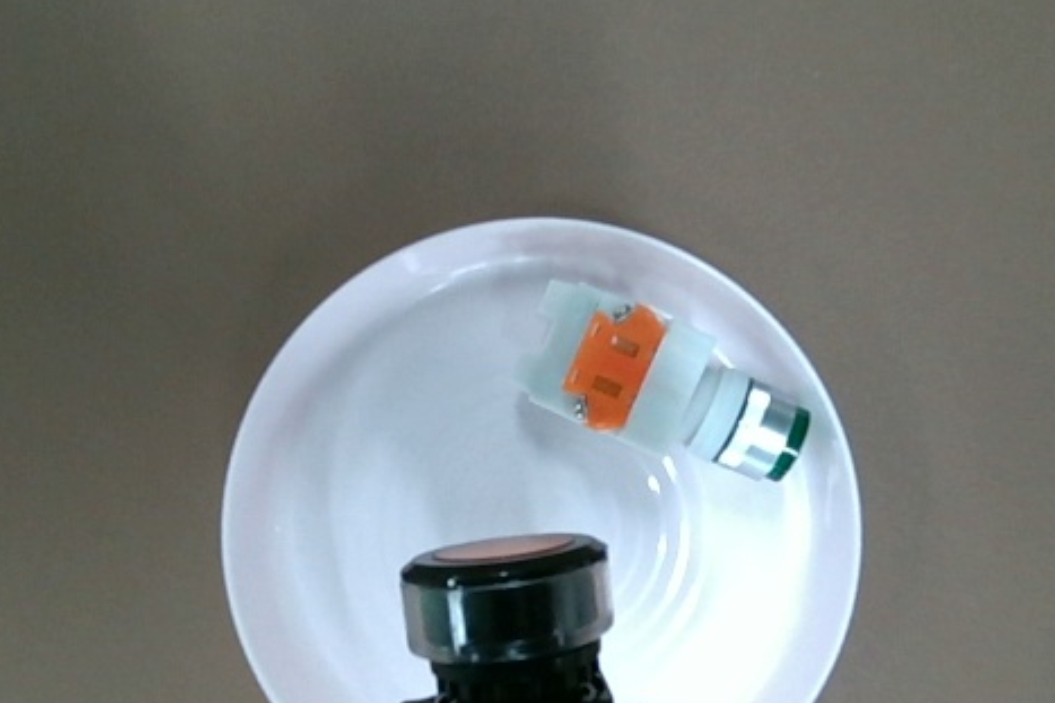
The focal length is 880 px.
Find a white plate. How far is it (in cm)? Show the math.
Location: (389, 439)
Edges: (224, 501), (857, 505)
Span in the image = sqrt((857 - 224)^2 + (505 - 501)^2) = 633 px
Real span ≈ 18.3 cm
Depth = focal length * real span / span in the image = 880 * 18.3 / 633 = 25.4 cm
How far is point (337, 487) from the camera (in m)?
0.266
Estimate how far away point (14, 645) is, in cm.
27.0
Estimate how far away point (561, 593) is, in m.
0.144
